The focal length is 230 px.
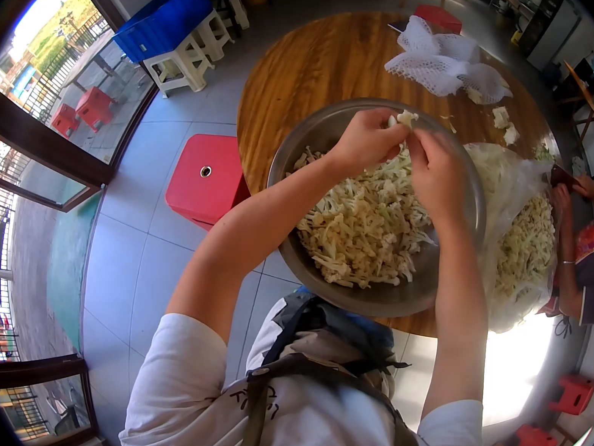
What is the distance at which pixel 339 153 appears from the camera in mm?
261

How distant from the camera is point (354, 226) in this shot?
0.362 metres

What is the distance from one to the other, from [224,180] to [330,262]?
1.700ft

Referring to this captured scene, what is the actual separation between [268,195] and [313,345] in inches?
12.27

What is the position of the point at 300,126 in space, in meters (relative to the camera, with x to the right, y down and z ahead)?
(0.004, -0.153, 0.349)

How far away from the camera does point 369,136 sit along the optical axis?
24.4cm

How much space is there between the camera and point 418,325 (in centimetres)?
35.9

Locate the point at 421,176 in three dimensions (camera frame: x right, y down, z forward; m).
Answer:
(0.139, -0.053, 0.232)

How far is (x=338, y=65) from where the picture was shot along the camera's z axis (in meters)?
0.507

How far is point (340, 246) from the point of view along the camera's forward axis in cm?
34.6

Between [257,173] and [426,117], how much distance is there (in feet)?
1.139

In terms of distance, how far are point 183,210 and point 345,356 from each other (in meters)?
0.624

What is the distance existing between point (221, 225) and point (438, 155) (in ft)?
0.855

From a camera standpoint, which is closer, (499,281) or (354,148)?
(354,148)

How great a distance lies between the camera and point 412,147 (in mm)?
253

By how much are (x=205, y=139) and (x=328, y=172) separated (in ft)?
2.170

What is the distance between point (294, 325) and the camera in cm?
46.1

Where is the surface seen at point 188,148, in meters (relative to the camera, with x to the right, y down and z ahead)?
(-0.398, -0.271, 0.753)

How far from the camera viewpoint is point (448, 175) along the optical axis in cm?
20.7

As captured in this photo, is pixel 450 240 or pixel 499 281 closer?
pixel 450 240
